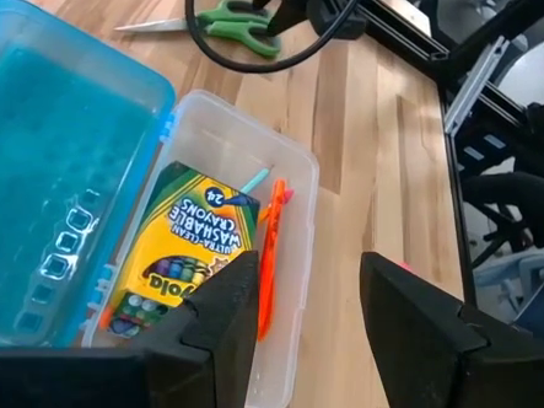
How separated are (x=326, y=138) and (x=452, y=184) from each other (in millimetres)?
213

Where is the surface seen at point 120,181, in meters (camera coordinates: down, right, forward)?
(-0.017, -0.109, 0.290)

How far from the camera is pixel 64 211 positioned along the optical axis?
262mm

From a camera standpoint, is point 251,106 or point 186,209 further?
point 251,106

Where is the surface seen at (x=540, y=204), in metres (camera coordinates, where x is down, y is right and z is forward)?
(0.002, 1.019, 1.474)

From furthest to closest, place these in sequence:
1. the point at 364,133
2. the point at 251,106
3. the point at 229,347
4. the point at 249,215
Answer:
the point at 364,133 > the point at 251,106 > the point at 249,215 > the point at 229,347

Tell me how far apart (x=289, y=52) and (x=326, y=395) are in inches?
14.31

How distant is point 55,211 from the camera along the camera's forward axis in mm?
259

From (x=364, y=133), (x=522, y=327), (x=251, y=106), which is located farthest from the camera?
(x=522, y=327)

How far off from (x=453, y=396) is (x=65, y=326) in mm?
230

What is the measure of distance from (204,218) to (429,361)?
0.213 m

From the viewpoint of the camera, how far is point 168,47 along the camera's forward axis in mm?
371

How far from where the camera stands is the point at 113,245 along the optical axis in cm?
24.7

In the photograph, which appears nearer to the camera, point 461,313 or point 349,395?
point 461,313

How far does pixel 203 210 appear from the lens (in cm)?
27.0

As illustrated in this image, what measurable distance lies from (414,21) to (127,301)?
66.8 cm

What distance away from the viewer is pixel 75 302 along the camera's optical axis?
9.53 inches

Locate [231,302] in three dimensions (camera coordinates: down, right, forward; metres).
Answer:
(0.018, -0.007, 0.074)

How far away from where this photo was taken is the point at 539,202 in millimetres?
1473

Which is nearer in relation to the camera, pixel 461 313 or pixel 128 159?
pixel 461 313

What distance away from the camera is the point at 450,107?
23.51 inches

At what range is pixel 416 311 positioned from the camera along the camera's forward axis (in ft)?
0.236

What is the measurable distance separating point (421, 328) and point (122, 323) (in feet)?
0.649
